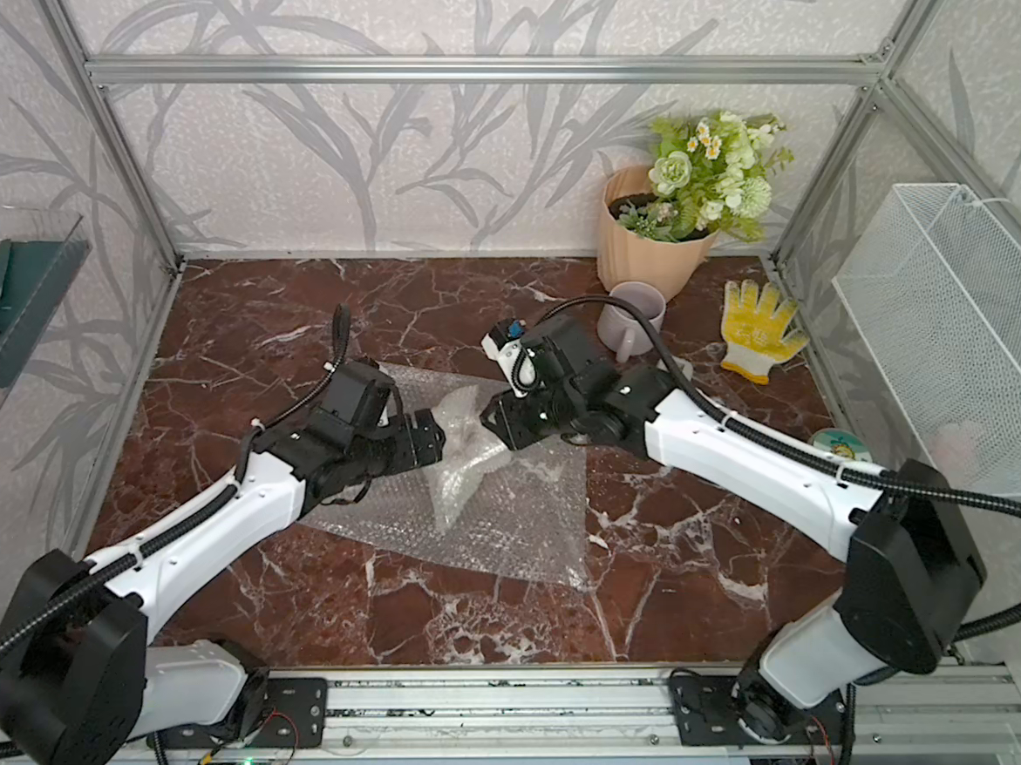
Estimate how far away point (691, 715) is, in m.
0.74
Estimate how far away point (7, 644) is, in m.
0.39
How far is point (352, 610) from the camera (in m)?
0.83
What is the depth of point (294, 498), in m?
0.57
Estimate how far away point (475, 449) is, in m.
0.87
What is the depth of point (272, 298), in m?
1.17
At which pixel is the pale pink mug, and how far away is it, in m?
(620, 329), 1.034 m
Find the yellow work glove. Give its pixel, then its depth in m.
(753, 330), 1.113 m
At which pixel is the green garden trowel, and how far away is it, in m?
(35, 279), 0.698 m
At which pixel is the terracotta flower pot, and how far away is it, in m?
(625, 255), 1.051 m
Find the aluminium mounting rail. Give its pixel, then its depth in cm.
(584, 714), 76.5 cm
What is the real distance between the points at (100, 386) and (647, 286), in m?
0.91
